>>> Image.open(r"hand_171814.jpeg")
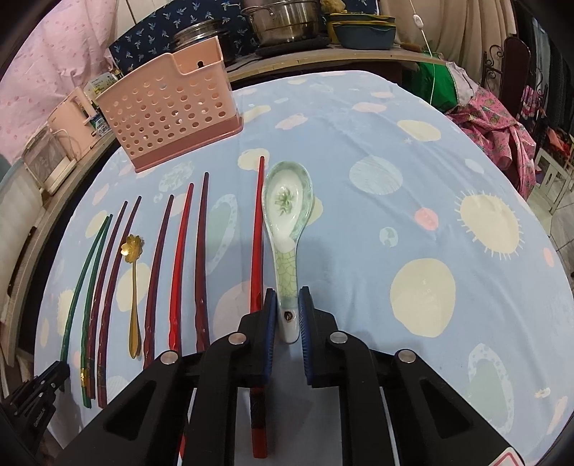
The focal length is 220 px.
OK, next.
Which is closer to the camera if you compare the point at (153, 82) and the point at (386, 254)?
point at (386, 254)

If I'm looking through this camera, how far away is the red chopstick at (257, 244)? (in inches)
6.0

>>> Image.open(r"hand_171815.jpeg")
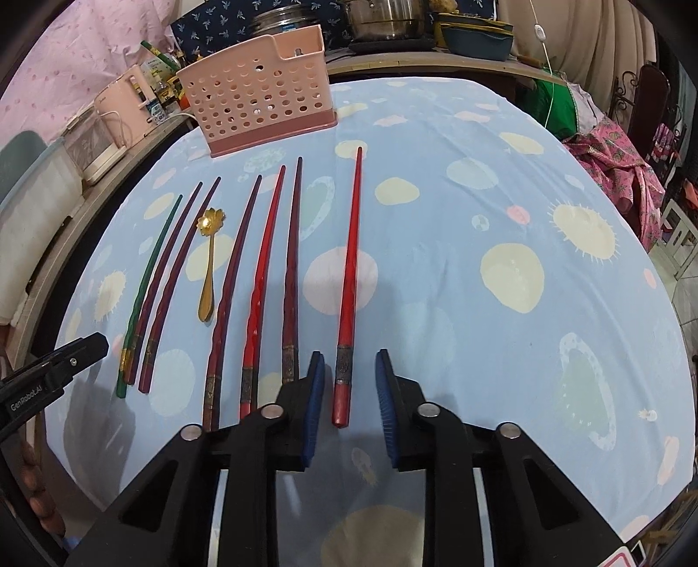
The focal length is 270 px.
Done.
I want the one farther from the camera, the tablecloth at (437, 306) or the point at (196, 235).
point at (196, 235)

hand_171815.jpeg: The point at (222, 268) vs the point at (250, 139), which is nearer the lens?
point at (222, 268)

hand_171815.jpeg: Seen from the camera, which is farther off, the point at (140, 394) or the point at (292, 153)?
point at (292, 153)

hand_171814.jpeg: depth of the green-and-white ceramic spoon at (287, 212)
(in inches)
6.2

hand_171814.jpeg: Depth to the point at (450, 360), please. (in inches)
3.3

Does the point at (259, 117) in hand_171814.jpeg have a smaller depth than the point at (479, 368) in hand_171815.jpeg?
nope

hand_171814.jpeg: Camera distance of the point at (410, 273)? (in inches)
4.6

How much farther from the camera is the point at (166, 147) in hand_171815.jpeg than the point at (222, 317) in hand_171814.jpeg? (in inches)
13.8

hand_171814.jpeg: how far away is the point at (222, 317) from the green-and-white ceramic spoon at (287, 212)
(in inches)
3.3

